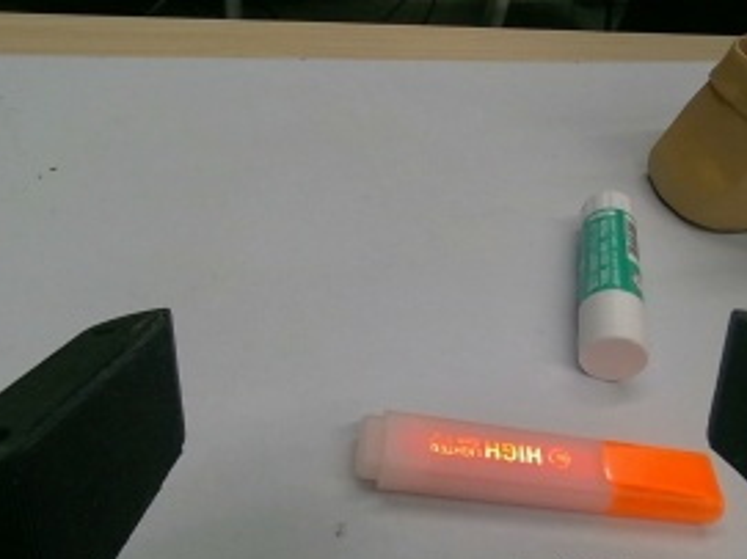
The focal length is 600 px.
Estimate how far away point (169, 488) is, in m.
0.176
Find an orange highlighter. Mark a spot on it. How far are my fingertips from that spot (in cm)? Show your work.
Where the fingertips would meet: at (461, 341), depth ≈ 11.2 cm
Orange highlighter: at (538, 463), depth ≈ 19.1 cm
Ahead = object depth - fingertip depth = 19.1 - 11.2 = 7.9 cm
Right of the fingertips ≈ 3.2 cm
Down from the fingertips ≈ 4.0 cm
Total distance = √(ahead² + right² + down²) = √(7.9² + 3.2² + 4.0²) = 9.4 cm
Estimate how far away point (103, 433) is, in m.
0.070
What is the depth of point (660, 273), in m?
0.287
